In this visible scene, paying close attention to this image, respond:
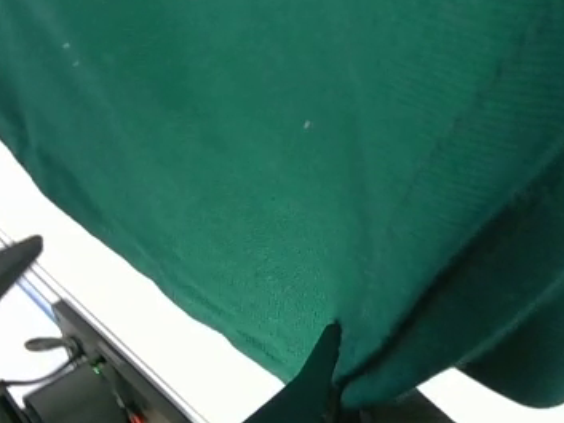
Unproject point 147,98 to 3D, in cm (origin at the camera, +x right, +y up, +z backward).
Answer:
(-3.9, 3.3, -19.0)

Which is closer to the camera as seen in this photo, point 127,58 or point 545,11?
point 545,11

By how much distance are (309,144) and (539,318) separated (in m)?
0.067

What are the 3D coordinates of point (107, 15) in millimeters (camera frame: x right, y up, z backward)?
(-47, 53, -180)

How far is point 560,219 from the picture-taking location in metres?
0.105

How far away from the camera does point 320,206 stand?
15.7 centimetres

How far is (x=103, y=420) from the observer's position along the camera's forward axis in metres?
0.473

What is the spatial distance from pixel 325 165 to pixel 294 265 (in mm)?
38

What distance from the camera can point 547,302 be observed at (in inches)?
4.49

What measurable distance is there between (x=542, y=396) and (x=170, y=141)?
0.417 feet

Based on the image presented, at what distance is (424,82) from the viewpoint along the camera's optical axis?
0.112 m

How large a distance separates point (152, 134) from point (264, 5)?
2.82 inches

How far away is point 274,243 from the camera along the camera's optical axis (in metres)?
0.179

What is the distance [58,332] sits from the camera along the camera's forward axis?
1.903ft

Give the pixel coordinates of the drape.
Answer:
[381, 85]

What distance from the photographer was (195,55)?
0.166 meters

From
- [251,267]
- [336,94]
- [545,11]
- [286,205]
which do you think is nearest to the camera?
[545,11]
